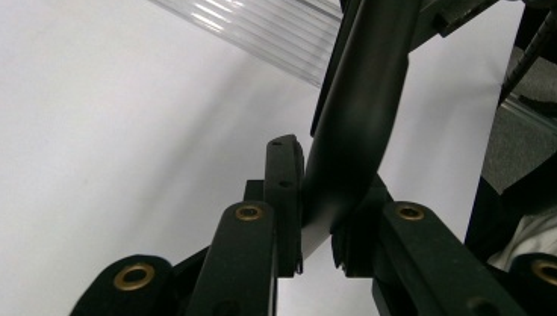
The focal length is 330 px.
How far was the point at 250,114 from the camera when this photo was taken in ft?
0.851

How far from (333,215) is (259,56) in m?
0.225

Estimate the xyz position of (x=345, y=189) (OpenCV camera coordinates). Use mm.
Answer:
(15, 7, 73)

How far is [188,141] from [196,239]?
0.071m

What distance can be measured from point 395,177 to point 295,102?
0.101 metres

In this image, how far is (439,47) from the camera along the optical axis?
1.046ft

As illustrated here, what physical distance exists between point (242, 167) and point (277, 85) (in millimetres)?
77

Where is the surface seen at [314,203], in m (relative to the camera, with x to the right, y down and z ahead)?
(0.009, 0.011, 0.080)

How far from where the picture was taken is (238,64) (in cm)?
27.4

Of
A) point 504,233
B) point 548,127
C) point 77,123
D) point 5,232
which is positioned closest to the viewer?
point 5,232

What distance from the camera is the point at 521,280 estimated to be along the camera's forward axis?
0.059 metres

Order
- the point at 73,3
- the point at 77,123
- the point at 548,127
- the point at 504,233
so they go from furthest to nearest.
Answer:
the point at 548,127 → the point at 504,233 → the point at 73,3 → the point at 77,123

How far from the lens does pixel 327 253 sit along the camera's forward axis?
0.229 meters

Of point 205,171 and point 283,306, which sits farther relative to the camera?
point 205,171

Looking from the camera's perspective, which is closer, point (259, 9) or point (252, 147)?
point (252, 147)

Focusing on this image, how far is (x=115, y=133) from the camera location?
0.237 metres

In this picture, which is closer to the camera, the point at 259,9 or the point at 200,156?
the point at 200,156

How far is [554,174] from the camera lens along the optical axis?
400 millimetres

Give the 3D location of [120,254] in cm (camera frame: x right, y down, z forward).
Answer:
(-9.9, 6.1, 20.8)

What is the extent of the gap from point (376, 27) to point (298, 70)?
222 millimetres

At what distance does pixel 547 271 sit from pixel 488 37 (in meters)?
0.354

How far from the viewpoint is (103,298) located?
5.6 centimetres

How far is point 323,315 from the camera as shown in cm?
21.4
